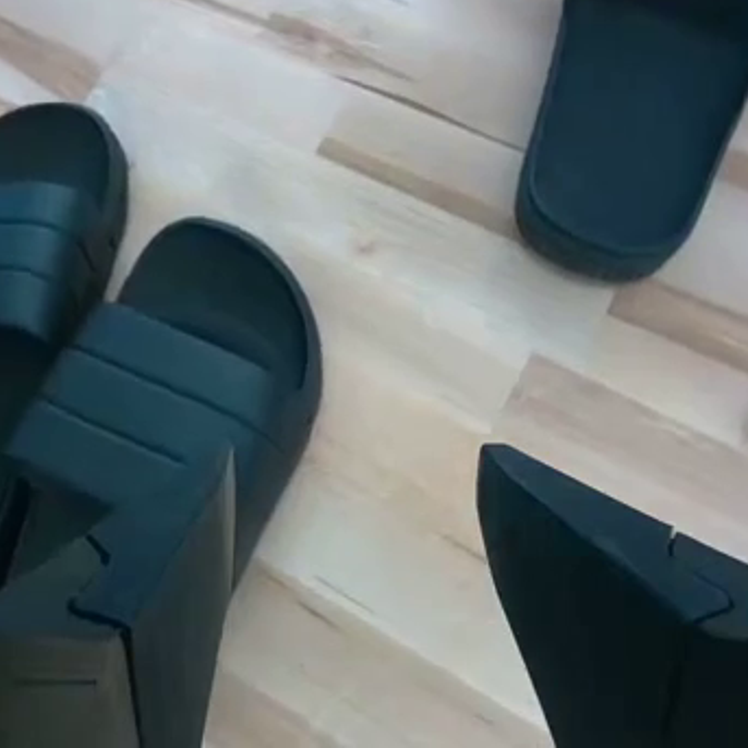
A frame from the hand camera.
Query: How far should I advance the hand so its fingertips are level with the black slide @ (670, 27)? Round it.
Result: The black slide @ (670, 27) is 25 cm ahead.
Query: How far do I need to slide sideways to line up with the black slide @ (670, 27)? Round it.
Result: Roughly 15 cm right.
